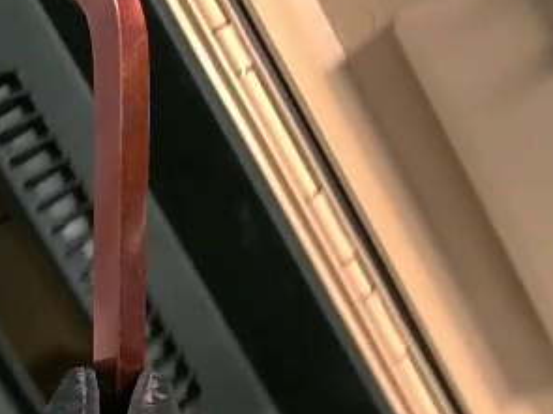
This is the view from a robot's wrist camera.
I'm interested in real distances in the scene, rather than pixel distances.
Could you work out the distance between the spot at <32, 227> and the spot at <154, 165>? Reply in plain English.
It's about 107 mm.
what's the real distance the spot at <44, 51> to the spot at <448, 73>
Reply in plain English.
Estimated: 160 mm.
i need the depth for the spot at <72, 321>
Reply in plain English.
Roughly 215 mm from the viewpoint.
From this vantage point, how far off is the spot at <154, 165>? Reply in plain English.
I'd say 311 mm.
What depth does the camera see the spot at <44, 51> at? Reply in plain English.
Roughly 300 mm from the viewpoint.
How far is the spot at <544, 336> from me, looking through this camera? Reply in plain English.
337 mm, roughly.
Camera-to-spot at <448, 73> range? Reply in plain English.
Somewhere near 305 mm.
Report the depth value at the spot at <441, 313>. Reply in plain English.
Depth: 336 mm.
